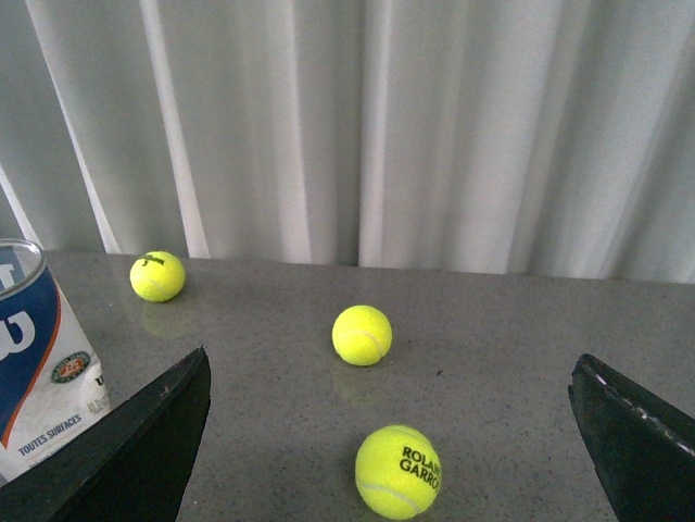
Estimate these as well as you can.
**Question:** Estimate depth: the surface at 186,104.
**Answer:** 57.1 cm

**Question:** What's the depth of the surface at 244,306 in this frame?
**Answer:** 59.8 cm

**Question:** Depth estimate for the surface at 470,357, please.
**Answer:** 51.0 cm

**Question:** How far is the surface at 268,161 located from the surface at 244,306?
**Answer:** 21.2 cm

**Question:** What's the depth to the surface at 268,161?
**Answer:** 63.2 cm

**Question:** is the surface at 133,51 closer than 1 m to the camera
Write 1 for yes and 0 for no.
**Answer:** 1

